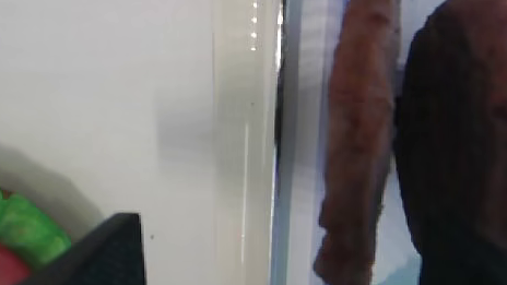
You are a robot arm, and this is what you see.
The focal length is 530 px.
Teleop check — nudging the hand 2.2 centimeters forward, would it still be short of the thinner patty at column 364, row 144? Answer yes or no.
no

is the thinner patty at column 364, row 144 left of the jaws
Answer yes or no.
no

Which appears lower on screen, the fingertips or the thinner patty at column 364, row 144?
the fingertips

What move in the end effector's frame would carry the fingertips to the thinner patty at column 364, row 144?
2.0 centimeters to the right, then 2.1 centimeters up, then 1.1 centimeters forward

